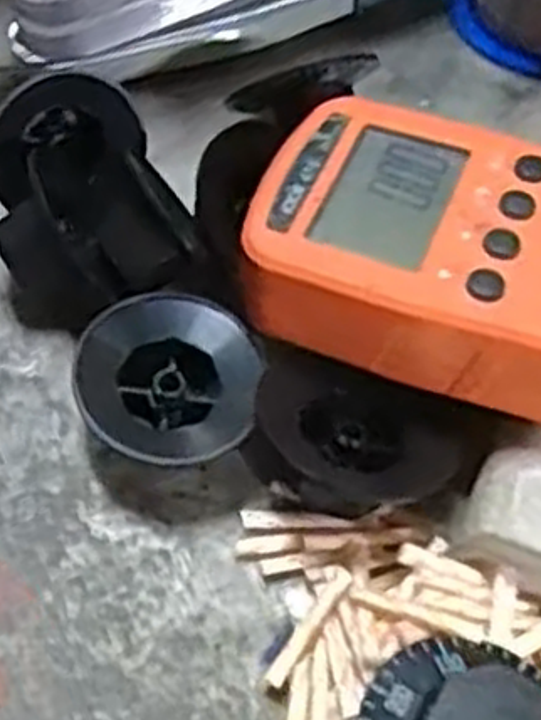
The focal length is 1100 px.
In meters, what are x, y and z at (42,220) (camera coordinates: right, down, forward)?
(-0.063, -0.038, 0.299)

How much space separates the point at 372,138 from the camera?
0.29 m

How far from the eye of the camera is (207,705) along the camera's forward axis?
263 millimetres

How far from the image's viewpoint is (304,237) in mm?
274

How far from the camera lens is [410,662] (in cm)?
26.6

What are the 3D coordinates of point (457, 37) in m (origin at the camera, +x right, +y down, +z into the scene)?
(0.068, -0.117, 0.398)

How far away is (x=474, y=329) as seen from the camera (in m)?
0.26

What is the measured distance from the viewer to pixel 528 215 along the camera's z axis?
0.28 m

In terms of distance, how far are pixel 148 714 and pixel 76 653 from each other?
0.069 ft

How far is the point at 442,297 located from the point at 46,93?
130mm

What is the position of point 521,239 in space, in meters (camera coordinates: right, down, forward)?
(0.059, -0.029, 0.271)

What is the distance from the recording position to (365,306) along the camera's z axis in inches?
10.55

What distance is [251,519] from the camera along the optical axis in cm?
28.7

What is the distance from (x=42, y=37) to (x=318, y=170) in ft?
0.38

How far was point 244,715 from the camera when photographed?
0.26 m
